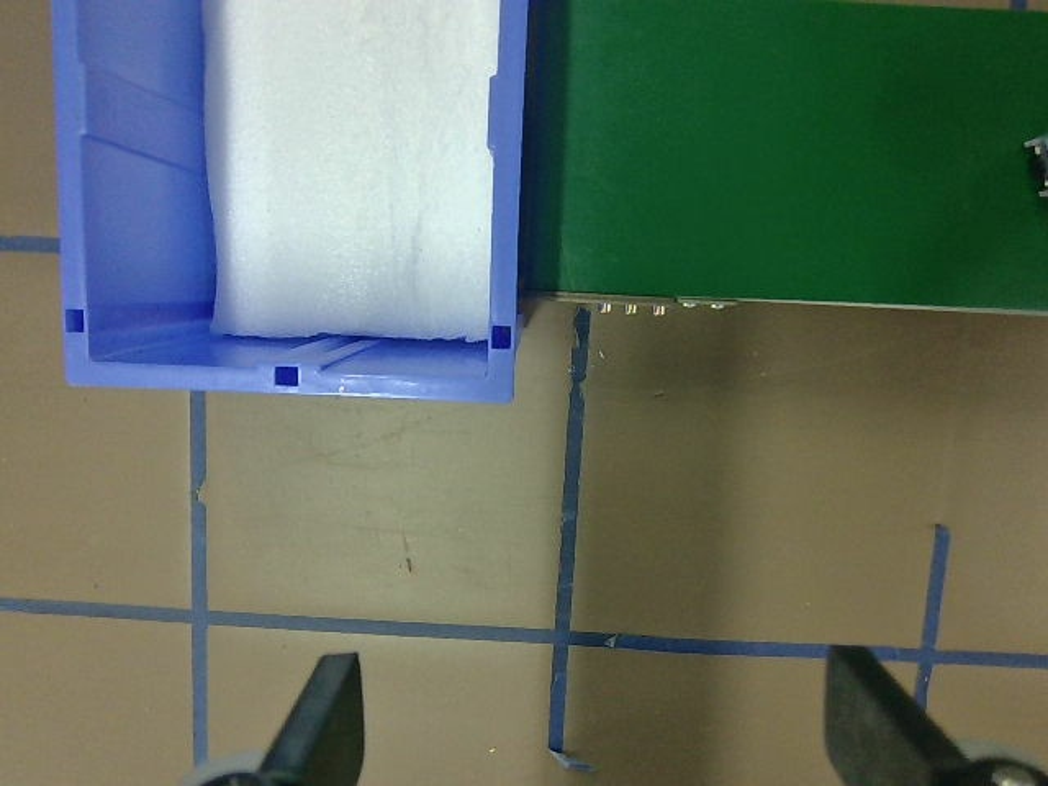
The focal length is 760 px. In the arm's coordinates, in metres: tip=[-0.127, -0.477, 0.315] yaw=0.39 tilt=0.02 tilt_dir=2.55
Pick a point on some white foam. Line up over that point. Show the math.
White foam: pixel (347, 107)
Where the gripper would land: (556, 435)
Offset right in the image ~ -0.113 m
Offset up in the image ~ 0.193 m
Image right, in the arm's axes = (cos(yaw), sin(yaw)) = (cos(0.39), sin(0.39)) = (0.925, 0.380)
Image up, in the arm's axes = (-sin(yaw), cos(yaw)) = (-0.380, 0.925)
Move = offset right * image right + offset up * image up = -0.113 * (0.925, 0.380) + 0.193 * (-0.380, 0.925) = (-0.178, 0.136) m
Target = tip + move = (-0.127, -0.477) + (-0.178, 0.136) = (-0.305, -0.341) m
Distance to move = sqrt((-0.178)**2 + 0.136**2) = 0.224 m
Lined up to begin with (within 0.02 m)? 0.224 >= 0.02, so no
